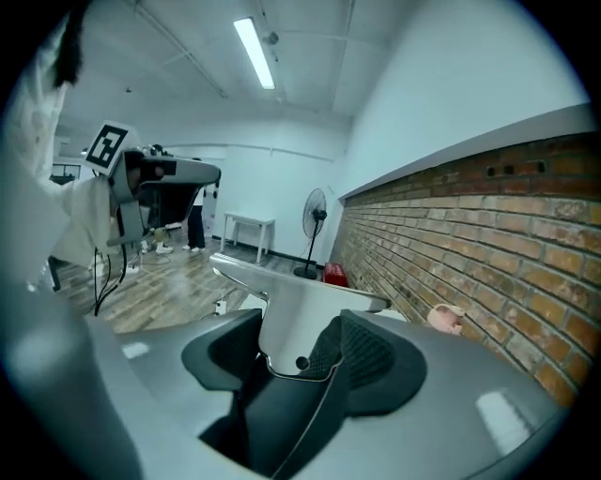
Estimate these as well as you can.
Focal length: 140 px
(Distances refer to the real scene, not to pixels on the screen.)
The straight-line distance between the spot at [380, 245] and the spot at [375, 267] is 18.7 centimetres.
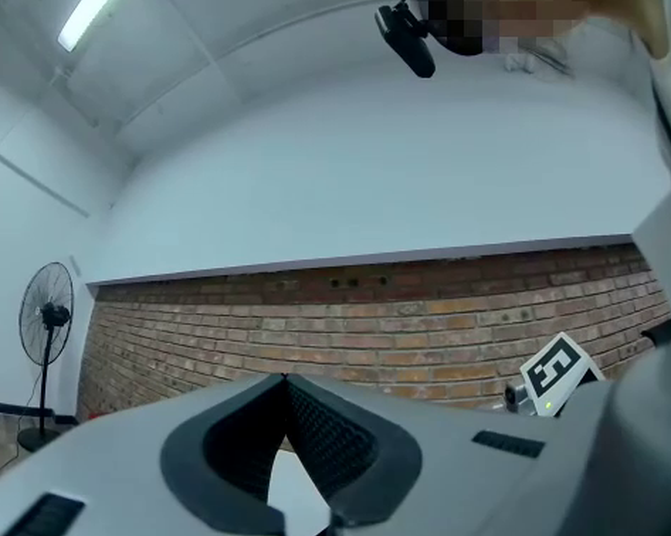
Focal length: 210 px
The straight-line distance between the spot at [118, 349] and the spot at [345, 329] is 175.1 centimetres.
